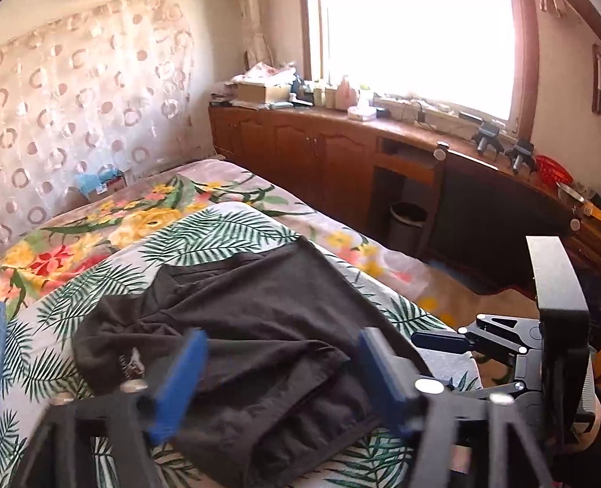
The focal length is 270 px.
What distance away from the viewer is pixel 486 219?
2.112 ft

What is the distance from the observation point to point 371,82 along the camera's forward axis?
1516mm

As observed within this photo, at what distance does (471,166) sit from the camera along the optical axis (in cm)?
58.9

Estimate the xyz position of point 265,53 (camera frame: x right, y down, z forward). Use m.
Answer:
(-0.244, -1.509, 1.728)

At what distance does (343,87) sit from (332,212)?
2.594 feet

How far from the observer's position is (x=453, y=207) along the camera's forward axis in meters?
0.73

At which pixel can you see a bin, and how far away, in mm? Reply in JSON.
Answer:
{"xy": [406, 221], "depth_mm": 1500}

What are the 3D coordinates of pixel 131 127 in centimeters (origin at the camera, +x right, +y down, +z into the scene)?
(-119.6, -88.2, 155.2)

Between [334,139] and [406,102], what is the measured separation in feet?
1.71

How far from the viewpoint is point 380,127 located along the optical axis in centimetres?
119.9

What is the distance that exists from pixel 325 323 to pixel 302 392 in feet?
0.25

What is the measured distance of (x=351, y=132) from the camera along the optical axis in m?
1.29

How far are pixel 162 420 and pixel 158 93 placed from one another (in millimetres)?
2160

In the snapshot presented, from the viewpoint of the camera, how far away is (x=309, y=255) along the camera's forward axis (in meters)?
0.36

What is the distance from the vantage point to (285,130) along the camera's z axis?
1562 mm

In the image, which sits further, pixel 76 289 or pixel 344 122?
pixel 344 122

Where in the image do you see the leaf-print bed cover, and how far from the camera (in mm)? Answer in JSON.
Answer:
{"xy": [218, 239], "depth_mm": 398}

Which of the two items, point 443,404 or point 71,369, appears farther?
point 71,369

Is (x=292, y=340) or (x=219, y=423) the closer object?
(x=219, y=423)

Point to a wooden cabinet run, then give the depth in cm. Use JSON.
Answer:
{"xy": [332, 156], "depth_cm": 143.5}
